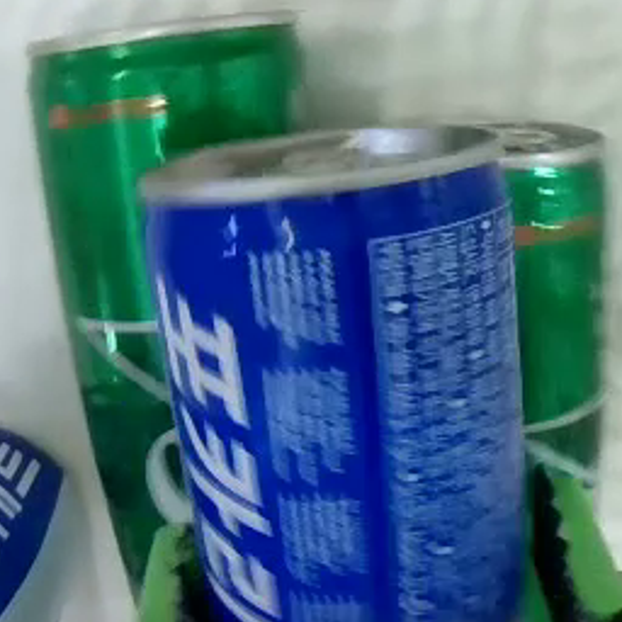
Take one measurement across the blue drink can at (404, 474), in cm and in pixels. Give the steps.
Real size ≈ 4.6 cm
Edge pixels: (193, 509), (524, 455)
Size in the image = √((524 − 193)² + (509 − 455)²) = 335 px
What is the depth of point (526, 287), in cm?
14.6
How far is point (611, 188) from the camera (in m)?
0.196
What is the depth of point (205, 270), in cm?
10.2
